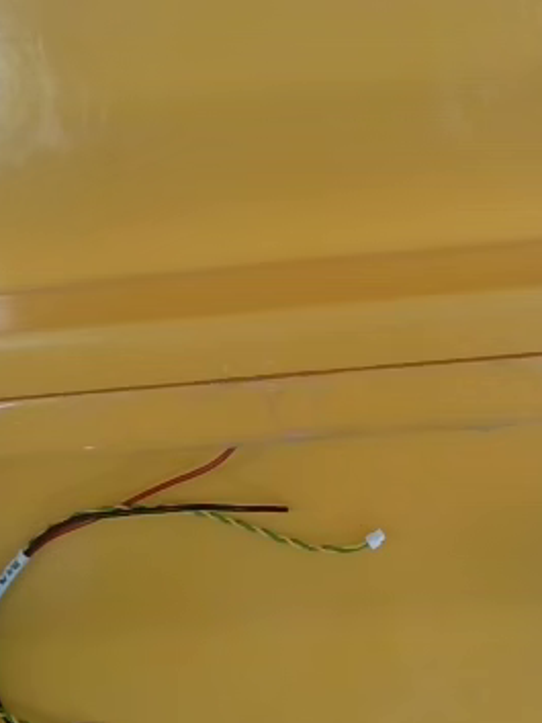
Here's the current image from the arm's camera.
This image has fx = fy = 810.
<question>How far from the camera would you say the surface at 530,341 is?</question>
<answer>Approximately 18.4 cm.</answer>
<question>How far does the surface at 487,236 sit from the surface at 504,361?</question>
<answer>My estimate is 6.8 cm.</answer>
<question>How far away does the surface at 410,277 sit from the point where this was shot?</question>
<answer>It's roughly 21.5 cm from the lens.</answer>
